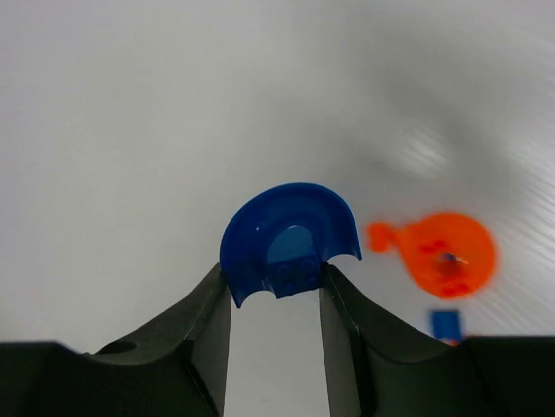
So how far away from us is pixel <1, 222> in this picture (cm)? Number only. 35.6
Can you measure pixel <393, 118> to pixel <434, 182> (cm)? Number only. 4.0
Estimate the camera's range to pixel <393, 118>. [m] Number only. 0.204
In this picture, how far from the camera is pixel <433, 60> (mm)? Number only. 192
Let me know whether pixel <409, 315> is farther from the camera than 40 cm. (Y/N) N
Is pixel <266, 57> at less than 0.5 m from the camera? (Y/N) Y
